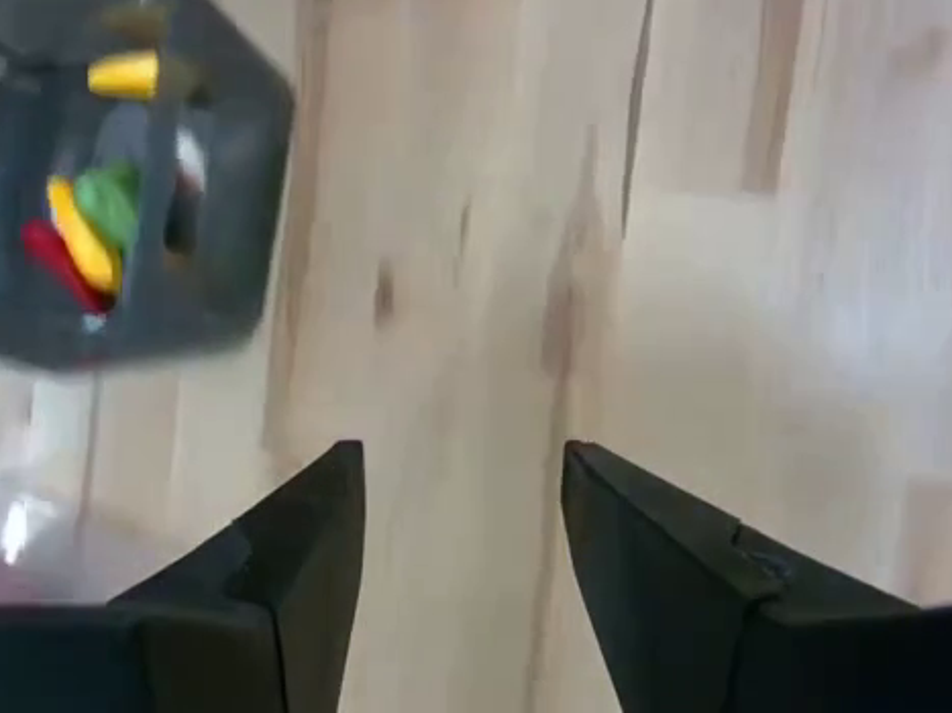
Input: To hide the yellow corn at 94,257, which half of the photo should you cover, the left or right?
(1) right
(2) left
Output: (2)
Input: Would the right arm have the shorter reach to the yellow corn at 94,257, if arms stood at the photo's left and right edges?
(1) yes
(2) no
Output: (2)
